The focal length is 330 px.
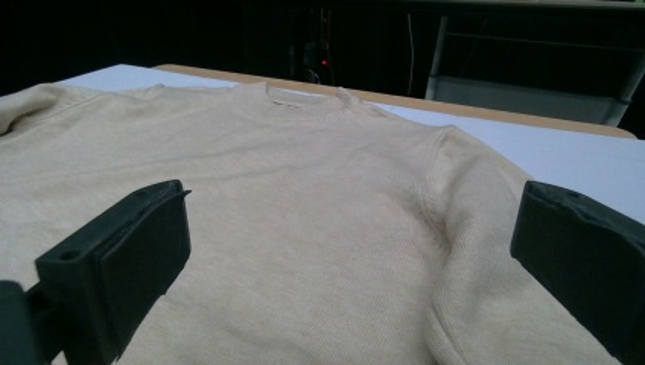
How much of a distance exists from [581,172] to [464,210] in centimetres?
18.6

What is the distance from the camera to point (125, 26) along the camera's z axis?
1.30 m

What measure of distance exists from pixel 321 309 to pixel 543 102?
1670 millimetres

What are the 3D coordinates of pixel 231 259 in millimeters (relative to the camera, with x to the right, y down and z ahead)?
(-55, 47, 201)

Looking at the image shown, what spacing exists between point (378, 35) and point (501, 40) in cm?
54.9

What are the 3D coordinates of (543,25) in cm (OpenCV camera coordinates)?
(89.1, -63.1, 131.6)

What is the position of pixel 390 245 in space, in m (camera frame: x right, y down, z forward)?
(0.043, 0.040, 0.207)

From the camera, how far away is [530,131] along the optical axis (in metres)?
0.36

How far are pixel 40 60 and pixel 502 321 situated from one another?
4.772 ft

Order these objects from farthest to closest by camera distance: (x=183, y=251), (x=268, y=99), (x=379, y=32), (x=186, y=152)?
(x=379, y=32)
(x=268, y=99)
(x=186, y=152)
(x=183, y=251)

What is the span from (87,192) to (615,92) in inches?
70.09

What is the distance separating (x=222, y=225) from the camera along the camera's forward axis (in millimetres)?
227

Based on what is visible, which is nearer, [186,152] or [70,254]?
[70,254]

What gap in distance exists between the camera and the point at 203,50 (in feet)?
5.03

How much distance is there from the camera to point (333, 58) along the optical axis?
201.1 cm

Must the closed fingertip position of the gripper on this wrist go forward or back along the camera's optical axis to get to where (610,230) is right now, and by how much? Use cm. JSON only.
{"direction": "back", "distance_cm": 5.0}

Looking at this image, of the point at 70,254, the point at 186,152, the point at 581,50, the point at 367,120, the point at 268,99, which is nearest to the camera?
the point at 70,254

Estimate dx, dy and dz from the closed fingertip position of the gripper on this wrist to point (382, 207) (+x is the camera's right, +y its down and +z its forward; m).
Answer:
(0.035, 0.012, 0.127)

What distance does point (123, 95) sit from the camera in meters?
0.40

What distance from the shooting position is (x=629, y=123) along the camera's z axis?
1326 millimetres

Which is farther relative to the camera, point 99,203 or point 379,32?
point 379,32

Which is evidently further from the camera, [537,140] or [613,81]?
[613,81]

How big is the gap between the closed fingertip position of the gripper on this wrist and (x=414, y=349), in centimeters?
8.6

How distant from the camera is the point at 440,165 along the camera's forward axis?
0.943 ft

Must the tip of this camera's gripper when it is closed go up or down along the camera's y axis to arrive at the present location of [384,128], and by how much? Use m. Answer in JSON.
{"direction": "up", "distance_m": 0.063}

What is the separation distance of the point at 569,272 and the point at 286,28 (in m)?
1.66

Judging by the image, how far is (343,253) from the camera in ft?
0.67
